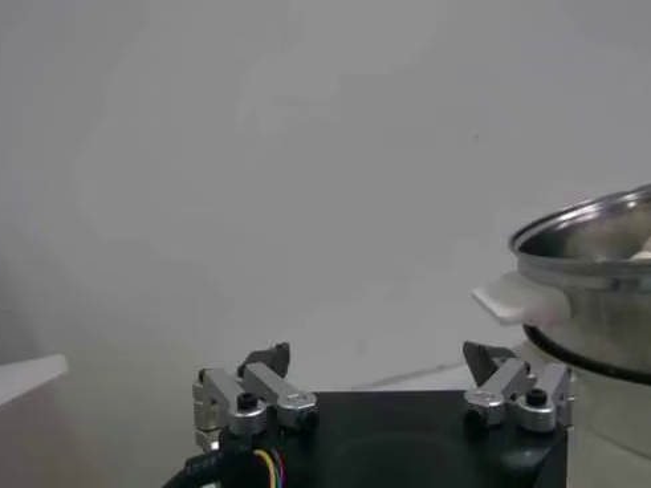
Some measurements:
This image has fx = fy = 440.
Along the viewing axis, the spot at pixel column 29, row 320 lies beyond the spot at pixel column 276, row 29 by 0.112 metres.
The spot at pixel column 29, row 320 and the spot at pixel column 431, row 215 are 0.665 metres apart.
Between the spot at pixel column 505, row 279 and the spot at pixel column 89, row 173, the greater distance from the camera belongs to the spot at pixel column 89, row 173.
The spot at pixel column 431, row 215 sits 0.635 metres from the camera.
